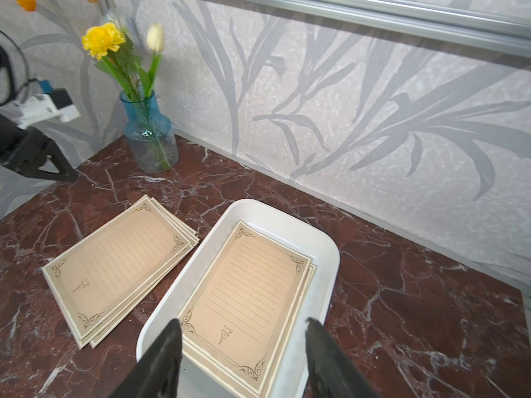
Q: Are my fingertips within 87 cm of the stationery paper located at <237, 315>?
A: yes
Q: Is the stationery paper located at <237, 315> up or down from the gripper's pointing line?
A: down
